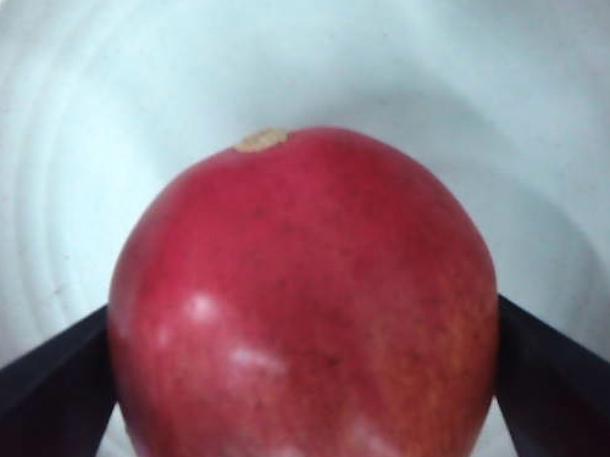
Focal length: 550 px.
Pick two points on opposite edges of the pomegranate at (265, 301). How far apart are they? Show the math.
Actual size: about 7.1 cm
Edges: (110, 301), (497, 301)
Size in the image = 497 - 110 = 387 px
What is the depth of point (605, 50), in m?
0.14
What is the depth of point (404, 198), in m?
0.10
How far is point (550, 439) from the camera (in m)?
0.09
